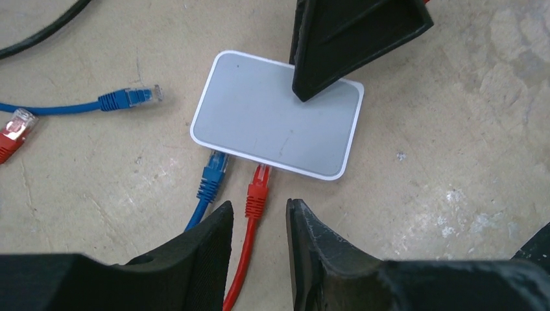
What's the depth to point <178, 116>? Answer: That's 206 millimeters.
Let me know the depth of point <412, 175>. Answer: Around 196 millimeters.
Depth of point <472, 207> from the viewer? Answer: I'd estimate 192 millimeters.
